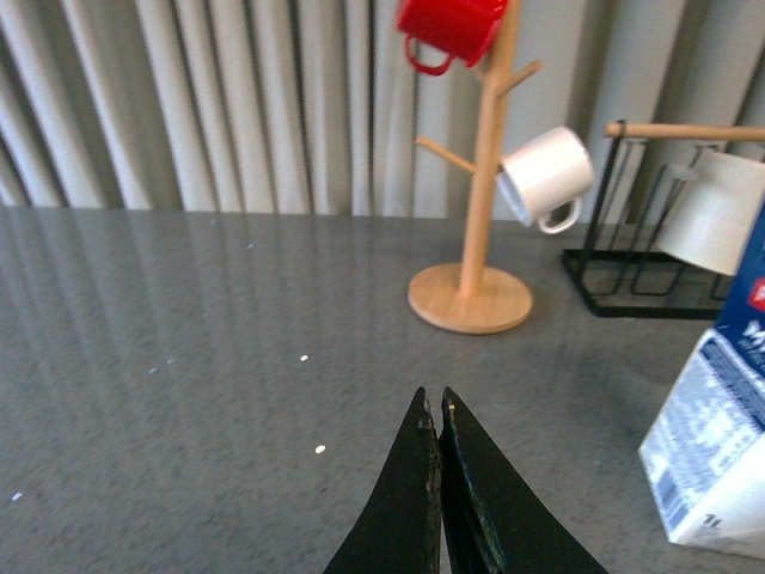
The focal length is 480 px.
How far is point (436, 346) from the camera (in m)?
0.44
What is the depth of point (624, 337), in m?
0.46
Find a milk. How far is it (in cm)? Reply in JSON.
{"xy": [718, 455], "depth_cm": 25.0}
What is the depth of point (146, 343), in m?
0.43
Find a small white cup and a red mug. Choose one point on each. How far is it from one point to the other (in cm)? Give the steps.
Small white cup: pixel (546, 177), depth ≈ 41.4 cm
Red mug: pixel (452, 30), depth ≈ 34.8 cm
Gap in the image plane ≈ 13.0 cm
Depth gap = 41.4 − 34.8 = 6.6 cm
Straight-line distance = √(gap in the image plane² + depth gap²) = √(13.0² + 6.6²) = 14.6 cm
